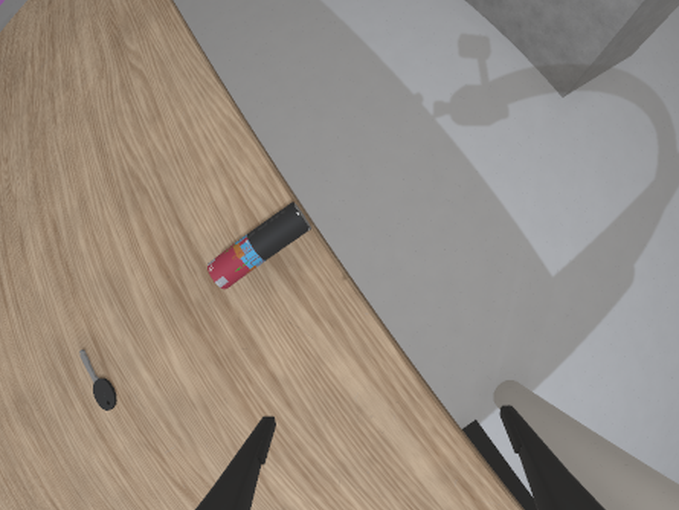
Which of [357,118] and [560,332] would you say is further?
[357,118]

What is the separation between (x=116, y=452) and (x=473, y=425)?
0.850 m

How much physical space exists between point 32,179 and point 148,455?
313 millimetres

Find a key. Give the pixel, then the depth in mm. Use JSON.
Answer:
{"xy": [99, 387], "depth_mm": 236}

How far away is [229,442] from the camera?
21.9cm

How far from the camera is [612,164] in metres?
0.845

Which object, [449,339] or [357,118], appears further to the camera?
[357,118]

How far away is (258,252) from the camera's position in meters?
0.211

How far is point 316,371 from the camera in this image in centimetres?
21.6

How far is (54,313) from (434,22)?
126.6 cm

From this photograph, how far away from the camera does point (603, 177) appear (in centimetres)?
84.7

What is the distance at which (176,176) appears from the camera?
247 mm

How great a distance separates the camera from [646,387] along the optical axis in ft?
2.453

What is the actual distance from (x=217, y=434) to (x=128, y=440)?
96mm

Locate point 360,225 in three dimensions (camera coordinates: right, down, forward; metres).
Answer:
(0.057, -0.080, 0.933)

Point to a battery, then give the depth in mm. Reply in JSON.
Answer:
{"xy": [258, 246], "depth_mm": 209}

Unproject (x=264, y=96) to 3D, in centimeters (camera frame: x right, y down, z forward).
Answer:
(-25.0, -50.2, 102.3)

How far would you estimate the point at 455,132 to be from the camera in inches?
36.48

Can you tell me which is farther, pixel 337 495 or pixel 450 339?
pixel 450 339
